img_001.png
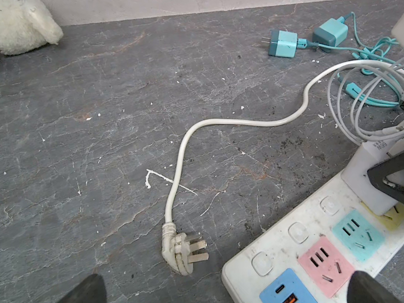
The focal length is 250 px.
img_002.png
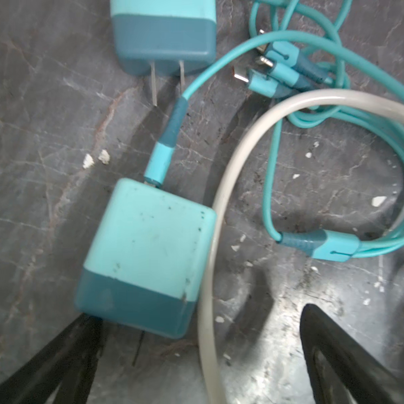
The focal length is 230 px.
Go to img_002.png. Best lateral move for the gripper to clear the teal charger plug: right.
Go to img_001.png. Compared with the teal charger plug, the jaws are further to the left in the image.
